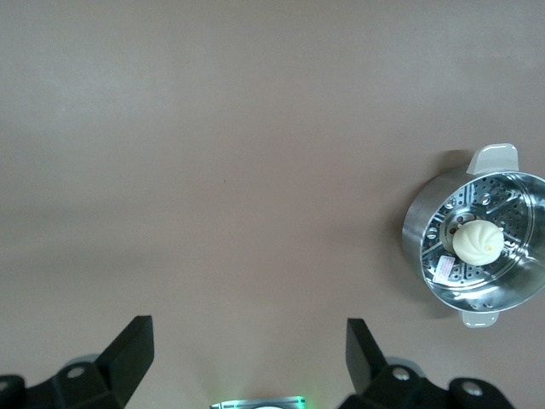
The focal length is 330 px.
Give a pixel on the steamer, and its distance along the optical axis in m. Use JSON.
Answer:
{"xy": [480, 247], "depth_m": 0.544}

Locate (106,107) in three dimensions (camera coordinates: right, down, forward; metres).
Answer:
(-0.267, -0.155, 0.518)

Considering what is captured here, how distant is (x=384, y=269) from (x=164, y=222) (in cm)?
40.6

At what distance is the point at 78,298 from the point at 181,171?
32.0cm

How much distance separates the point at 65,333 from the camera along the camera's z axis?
633mm

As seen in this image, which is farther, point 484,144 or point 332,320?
point 332,320

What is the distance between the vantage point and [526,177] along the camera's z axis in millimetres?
501

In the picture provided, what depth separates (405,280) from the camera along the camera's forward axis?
0.616 m

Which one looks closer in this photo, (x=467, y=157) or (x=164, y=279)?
(x=467, y=157)

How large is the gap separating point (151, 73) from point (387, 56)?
365mm

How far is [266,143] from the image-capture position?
1.769 feet

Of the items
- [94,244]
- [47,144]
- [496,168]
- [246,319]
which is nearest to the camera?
[496,168]

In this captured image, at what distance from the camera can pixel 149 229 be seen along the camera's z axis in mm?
577

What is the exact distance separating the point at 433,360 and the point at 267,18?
70.8 centimetres

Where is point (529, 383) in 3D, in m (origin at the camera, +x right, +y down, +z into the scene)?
(0.534, 0.372, 0.687)

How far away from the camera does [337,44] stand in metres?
0.500

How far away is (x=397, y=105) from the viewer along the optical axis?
527mm

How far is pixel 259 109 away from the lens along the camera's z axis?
0.523m
